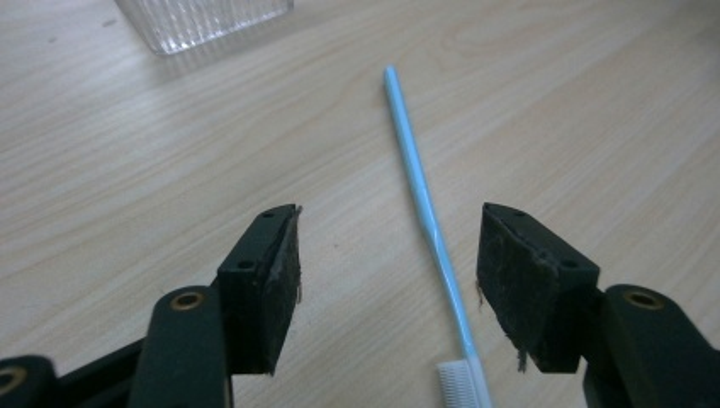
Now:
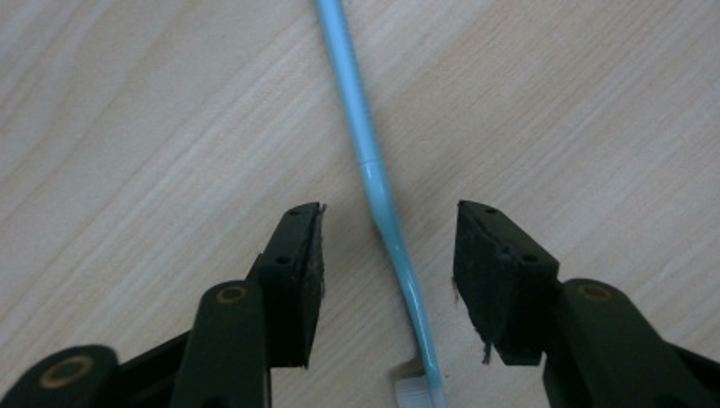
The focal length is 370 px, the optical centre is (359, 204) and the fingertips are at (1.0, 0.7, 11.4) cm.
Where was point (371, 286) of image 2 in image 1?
[415, 283]
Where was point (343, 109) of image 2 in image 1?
[405, 166]
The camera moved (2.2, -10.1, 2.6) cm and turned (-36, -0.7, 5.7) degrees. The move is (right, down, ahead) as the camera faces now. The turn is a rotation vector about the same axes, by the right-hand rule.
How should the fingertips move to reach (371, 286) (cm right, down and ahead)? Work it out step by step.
Same point in image 1: (415, 283)
Lens distortion: small
With the camera's turn undone = (415, 283) rotated by (36, 0.7, -5.7) degrees = (420, 33)
Shift in y = 33 - 286 = -253 px
Pixels from centre = 33 - 204 = -171 px
Depth = (focal length * move down - pixels from centre * move ahead) / shift = (370 * (-10.1) - (-171) * 2.6) / (-253) = (-3737 - (-444.6)) / (-253) = -3292.4 / (-253) = 13.0 cm
Right of the camera = (x - centre x) * depth / focal length = (371 - 359) * 13.0 / 370 = 0.4 cm
Down from the camera = (y - centre y) * depth / focal length = (286 - 204) * 13.0 / 370 = 2.9 cm
From the fingertips = (right, down, depth) - fingertips = (0.4, 2.9, 13.0) - (1.0, 0.7, 11.4) = (-0.6, 2.2, 1.6) cm
Would the fingertips close on that exact spot? no
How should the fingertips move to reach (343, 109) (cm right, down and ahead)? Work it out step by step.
Same point in image 1: (405, 166)
Lens distortion: small
With the camera's turn undone = (405, 166) rotated by (36, 0.7, -5.7) degrees = (406, -135)
Shift in y = -135 - 109 = -244 px
Pixels from centre = -135 - 204 = -339 px
Depth = (focal length * move down - pixels from centre * move ahead) / shift = (370 * (-10.1) - (-339) * 2.6) / (-244) = (-3737 - (-881.4)) / (-244) = -2855.6 / (-244) = 11.7 cm
Right of the camera = (x - centre x) * depth / focal length = (343 - 359) * 11.7 / 370 = -0.5 cm
Down from the camera = (y - centre y) * depth / focal length = (109 - 204) * 11.7 / 370 = -3.0 cm
From the fingertips = (right, down, depth) - fingertips = (-0.5, -3.0, 11.7) - (1.0, 0.7, 11.4) = (-1.5, -3.7, 0.3) cm
Would the fingertips close on that exact spot? no
